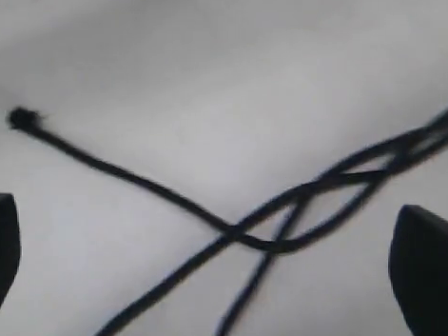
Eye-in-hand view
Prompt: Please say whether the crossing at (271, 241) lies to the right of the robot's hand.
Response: Yes

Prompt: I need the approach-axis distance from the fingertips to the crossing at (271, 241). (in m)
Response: About 0.147 m

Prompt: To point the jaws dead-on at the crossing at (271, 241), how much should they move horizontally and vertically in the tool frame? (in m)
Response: Right: 0.048 m; down: 0.103 m

